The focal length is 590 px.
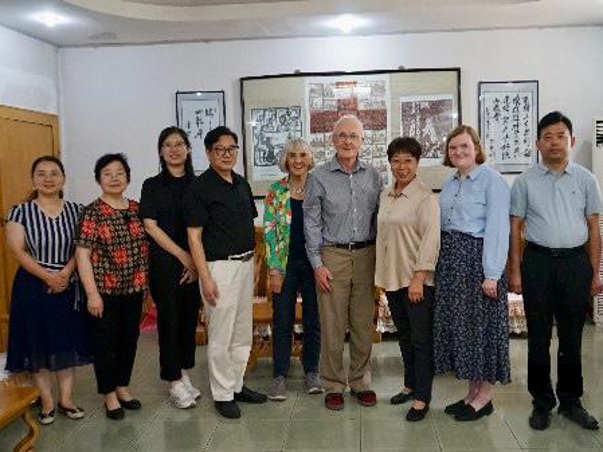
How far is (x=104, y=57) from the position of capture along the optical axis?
17.5 feet

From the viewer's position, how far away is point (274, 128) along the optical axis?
5.20 meters

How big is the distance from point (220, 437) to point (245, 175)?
2907 millimetres

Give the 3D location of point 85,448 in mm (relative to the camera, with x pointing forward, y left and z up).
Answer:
(2738, 990, -1023)

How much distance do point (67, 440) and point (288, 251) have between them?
1.40m

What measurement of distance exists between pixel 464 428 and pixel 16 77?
4225 millimetres

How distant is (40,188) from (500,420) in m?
2.52

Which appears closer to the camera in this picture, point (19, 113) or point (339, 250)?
point (339, 250)

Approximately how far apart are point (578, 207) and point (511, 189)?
31 cm

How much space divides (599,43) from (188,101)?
3591 millimetres

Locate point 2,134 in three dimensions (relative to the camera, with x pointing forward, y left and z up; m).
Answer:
(4.52, 2.25, 0.69)

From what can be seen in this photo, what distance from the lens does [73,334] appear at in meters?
2.97

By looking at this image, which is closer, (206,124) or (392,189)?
(392,189)

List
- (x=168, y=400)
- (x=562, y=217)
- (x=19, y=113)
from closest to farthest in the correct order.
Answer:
(x=562, y=217) < (x=168, y=400) < (x=19, y=113)

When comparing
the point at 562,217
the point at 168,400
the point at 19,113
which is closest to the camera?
the point at 562,217

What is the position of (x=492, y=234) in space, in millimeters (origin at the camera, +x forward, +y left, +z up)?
(2589, -856, -36)

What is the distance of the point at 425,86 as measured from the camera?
197 inches

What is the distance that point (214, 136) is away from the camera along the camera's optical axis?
2.97 m

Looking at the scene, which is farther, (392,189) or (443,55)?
(443,55)

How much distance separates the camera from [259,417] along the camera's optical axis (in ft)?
9.88

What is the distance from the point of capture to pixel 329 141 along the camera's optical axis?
17.0 feet

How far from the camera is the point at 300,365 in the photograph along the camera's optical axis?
386cm

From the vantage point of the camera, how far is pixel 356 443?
267 cm
